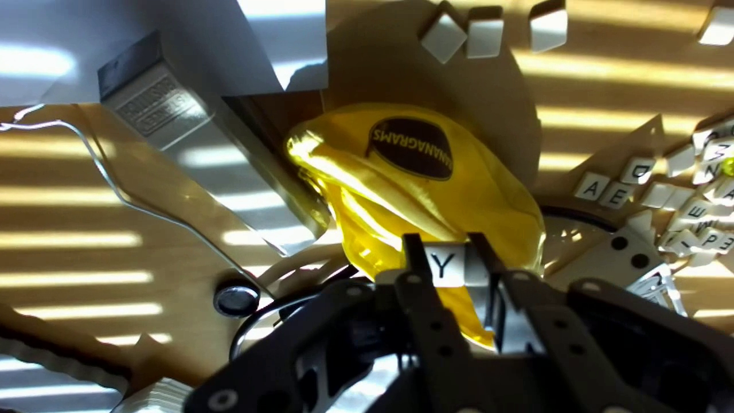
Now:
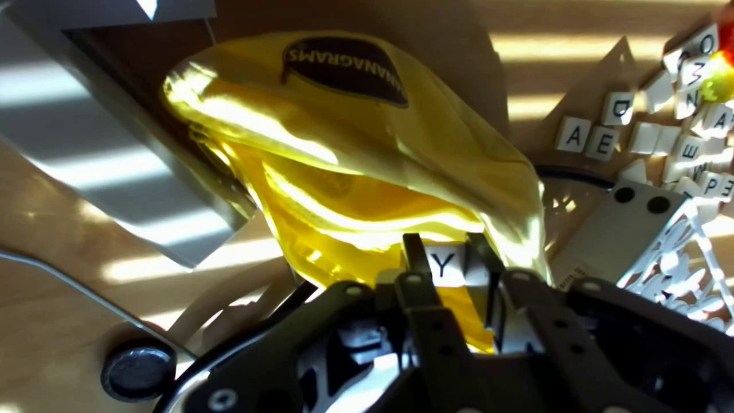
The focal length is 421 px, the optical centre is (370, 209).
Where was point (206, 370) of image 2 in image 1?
[279, 307]
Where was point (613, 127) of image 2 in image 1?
[630, 184]
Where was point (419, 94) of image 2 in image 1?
[462, 165]
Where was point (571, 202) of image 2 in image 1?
[578, 234]
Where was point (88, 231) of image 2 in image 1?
[218, 211]
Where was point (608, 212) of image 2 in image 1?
[603, 253]
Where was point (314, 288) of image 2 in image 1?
[358, 271]
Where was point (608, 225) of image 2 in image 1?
[599, 263]
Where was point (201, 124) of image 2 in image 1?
[307, 169]
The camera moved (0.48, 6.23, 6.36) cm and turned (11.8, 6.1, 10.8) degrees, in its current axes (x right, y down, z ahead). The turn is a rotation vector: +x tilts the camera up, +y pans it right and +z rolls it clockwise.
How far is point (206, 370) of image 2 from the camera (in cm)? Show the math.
Match in image 1: (279, 307)
Lens distortion: small
Without the rotation = (279, 307) rotated by (-11.8, -6.1, -10.8) degrees = (253, 431)
Shift in y = 431 - 370 = 61 px
Pixels from centre = 431 - 209 = 222 px
Depth = (focal length × move down - pixels from centre × move ahead) / shift = (421 × 6.23 - 222 × 6.36) / 61 = (2622.83 - 1411.92) / 61 = 1210.91 / 61 = 19.9 cm
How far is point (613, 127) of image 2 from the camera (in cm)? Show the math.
Match in image 1: (630, 184)
Lens distortion: small
Without the rotation = (630, 184) rotated by (-11.8, -6.1, -10.8) degrees = (571, 228)
Shift in y = 228 - 127 = 101 px
Pixels from centre = 228 - 209 = 19 px
Depth = (focal length × move down - pixels from centre × move ahead) / shift = (421 × 6.23 - 19 × 6.36) / 101 = (2622.83 - 120.84) / 101 = 2501.99 / 101 = 24.8 cm
